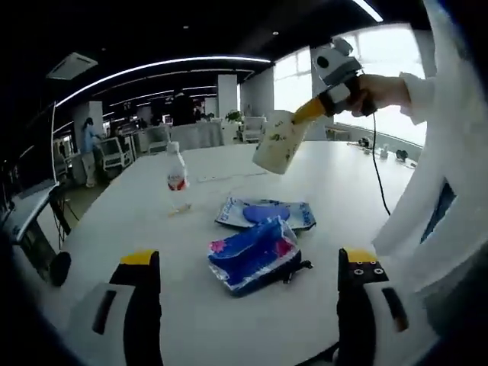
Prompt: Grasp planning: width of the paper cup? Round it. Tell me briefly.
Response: Somewhere near 5 cm.

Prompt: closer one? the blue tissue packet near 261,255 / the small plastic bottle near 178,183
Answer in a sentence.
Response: I'd say the blue tissue packet.

